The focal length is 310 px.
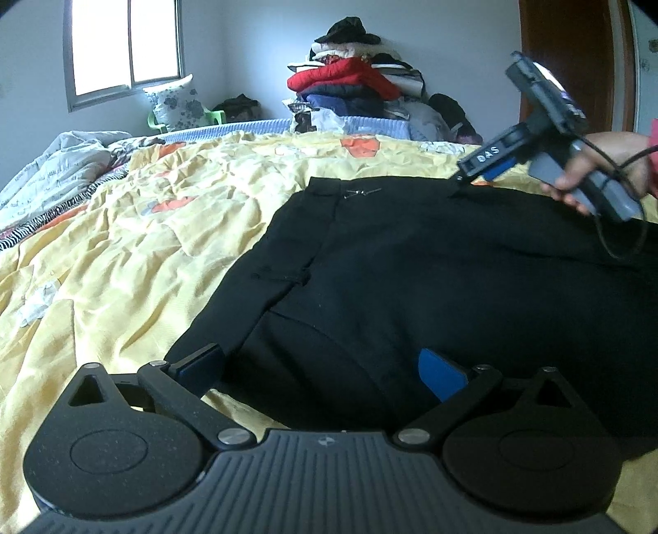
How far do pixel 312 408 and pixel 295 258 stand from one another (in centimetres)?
12.3

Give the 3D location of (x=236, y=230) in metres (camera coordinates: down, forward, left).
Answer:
(-0.046, 0.294, 0.088)

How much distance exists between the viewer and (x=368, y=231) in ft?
0.81

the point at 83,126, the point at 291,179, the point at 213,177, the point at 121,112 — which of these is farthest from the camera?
the point at 121,112

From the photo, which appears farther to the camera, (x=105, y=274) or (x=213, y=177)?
(x=213, y=177)

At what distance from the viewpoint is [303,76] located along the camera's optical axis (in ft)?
5.62

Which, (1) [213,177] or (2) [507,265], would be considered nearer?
(2) [507,265]

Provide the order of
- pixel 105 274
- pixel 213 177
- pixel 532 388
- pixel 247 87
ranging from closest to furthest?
pixel 532 388
pixel 105 274
pixel 213 177
pixel 247 87

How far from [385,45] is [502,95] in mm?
990

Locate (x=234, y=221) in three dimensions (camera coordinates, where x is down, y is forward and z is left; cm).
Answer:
(-5.7, 31.0, 9.5)

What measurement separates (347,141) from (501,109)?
6.810 feet

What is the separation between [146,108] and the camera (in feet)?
5.72

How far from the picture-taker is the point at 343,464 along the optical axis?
52mm

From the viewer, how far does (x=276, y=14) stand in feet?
6.35

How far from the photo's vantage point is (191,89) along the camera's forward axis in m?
1.82

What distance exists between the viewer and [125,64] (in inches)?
57.80

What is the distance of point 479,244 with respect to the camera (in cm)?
22.5

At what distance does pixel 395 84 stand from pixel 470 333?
6.813ft

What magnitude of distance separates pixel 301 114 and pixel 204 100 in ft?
6.42

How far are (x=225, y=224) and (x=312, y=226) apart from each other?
101mm

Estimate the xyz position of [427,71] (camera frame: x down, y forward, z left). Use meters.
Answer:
(-1.592, 1.904, -0.794)

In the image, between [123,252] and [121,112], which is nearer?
[123,252]

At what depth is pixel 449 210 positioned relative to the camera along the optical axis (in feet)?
0.85
